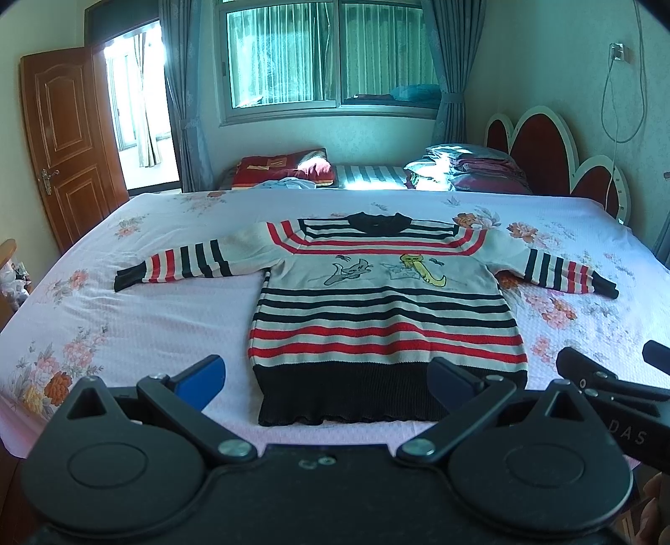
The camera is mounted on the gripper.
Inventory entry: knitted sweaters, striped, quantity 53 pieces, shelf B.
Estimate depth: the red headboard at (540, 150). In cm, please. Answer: 135.1
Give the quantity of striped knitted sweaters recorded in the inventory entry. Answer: The recorded quantity is 53 pieces.
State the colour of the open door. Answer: The open door is brown.
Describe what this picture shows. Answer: A striped sweater is spread out flat on a bed with a floral sheet, in a bedroom with a window and an open door, seen from behind a black gripper.
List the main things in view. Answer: Sweater, bed, floral sheet, headboard, window, curtains, door, gripper
